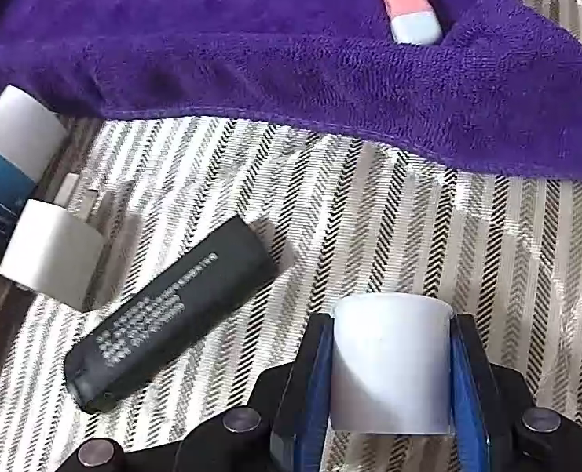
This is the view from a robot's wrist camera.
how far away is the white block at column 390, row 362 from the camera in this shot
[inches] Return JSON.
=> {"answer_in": 3.7}
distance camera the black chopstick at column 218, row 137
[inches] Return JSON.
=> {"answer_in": null}
